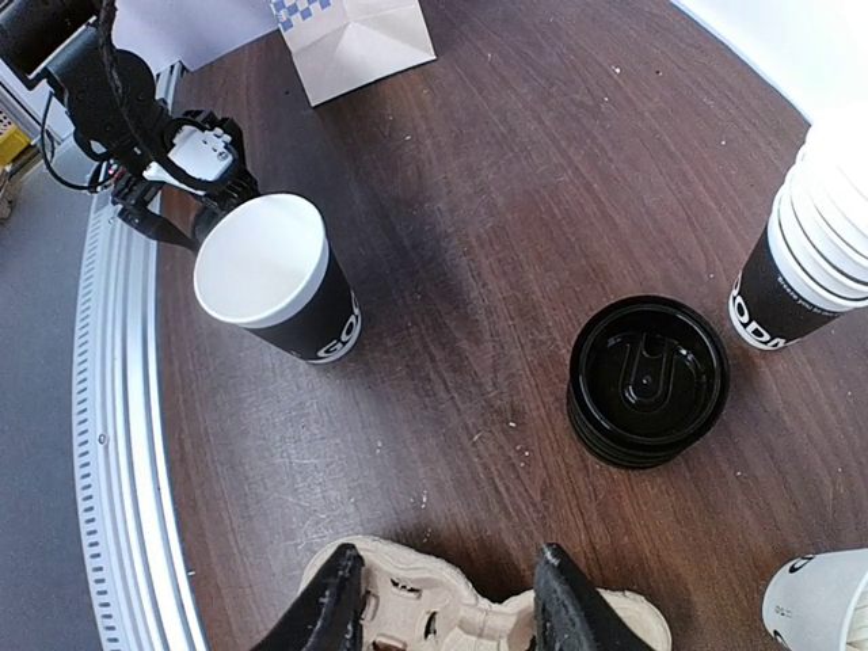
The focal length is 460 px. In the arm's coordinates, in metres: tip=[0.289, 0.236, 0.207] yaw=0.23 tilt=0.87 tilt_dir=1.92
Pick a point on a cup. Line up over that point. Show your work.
Cup: at (269, 277)
Where the gripper would land: (492, 540)
Offset right in the picture ≈ -0.110 m
Offset up in the picture ≈ 0.138 m
Picture right, in the arm's axes = (cos(yaw), sin(yaw)) = (cos(0.23), sin(0.23)) = (0.974, 0.228)
Picture up, in the arm's axes = (-sin(yaw), cos(yaw)) = (-0.228, 0.974)
Move = offset right * picture right + offset up * picture up = -0.110 * (0.974, 0.228) + 0.138 * (-0.228, 0.974) = (-0.139, 0.109) m
New position = tip + move = (0.289, 0.236) + (-0.139, 0.109) = (0.150, 0.345) m
Length of the move = sqrt((-0.139)^2 + 0.109^2) = 0.177 m
Already lined up (within 0.02 m)? 0.177 >= 0.02, so no
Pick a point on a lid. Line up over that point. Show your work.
Lid: at (648, 366)
Where the gripper would land: (492, 540)
Offset right in the picture ≈ 0.096 m
Offset up in the picture ≈ 0.089 m
Picture right, in the arm's axes = (cos(yaw), sin(yaw)) = (cos(0.23), sin(0.23)) = (0.974, 0.228)
Picture up, in the arm's axes = (-sin(yaw), cos(yaw)) = (-0.228, 0.974)
Move = offset right * picture right + offset up * picture up = 0.096 * (0.974, 0.228) + 0.089 * (-0.228, 0.974) = (0.073, 0.109) m
New position = tip + move = (0.289, 0.236) + (0.073, 0.109) = (0.362, 0.345) m
Length of the move = sqrt(0.073^2 + 0.109^2) = 0.131 m
Already lined up (within 0.02 m)? 0.131 >= 0.02, so no
